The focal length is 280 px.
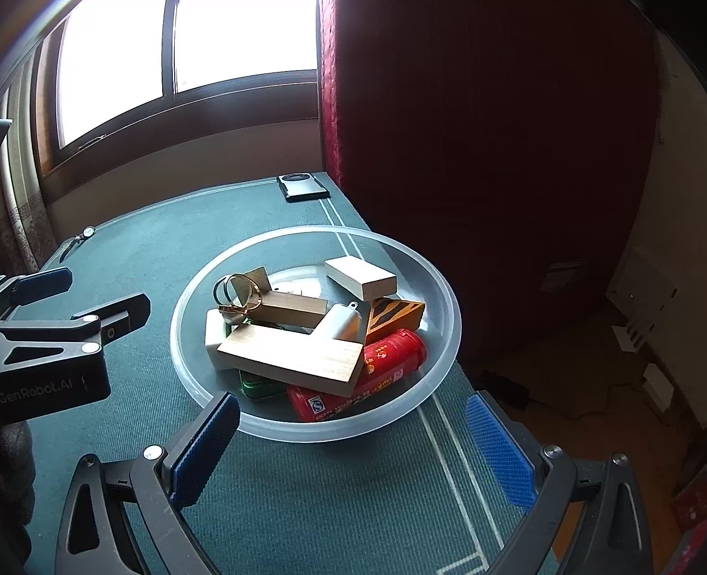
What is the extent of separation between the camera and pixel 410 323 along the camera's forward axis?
0.684 ft

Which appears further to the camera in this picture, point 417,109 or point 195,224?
point 417,109

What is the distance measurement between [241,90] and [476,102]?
58.9cm

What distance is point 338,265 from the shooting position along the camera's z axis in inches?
10.08

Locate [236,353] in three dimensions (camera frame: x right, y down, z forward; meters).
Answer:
(-0.072, 0.039, 0.155)

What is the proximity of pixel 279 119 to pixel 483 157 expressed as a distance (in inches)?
21.01

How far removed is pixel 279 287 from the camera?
0.265 metres

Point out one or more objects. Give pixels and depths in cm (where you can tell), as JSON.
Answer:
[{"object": "white mahjong tile", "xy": [216, 333], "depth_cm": 17.7}, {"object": "clear plastic bowl", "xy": [447, 319]}, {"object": "gold ring ornament", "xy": [236, 292]}, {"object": "tiger-striped orange wedge", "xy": [393, 313], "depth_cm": 20.1}, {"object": "white block", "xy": [362, 277], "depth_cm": 21.4}, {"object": "long pale wooden block", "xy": [294, 358], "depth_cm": 15.0}]

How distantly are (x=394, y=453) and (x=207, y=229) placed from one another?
1.283 ft

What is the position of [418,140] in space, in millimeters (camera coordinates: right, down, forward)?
(134, -311, 510)

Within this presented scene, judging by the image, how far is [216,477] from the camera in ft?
0.409

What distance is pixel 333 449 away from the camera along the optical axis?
14.9 centimetres

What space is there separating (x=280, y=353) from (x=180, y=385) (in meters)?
0.100

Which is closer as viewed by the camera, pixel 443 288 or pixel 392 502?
pixel 392 502

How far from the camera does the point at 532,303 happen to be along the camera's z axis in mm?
936

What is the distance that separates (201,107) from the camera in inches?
21.77

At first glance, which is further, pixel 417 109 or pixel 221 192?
pixel 221 192

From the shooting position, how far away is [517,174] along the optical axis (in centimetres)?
60.7
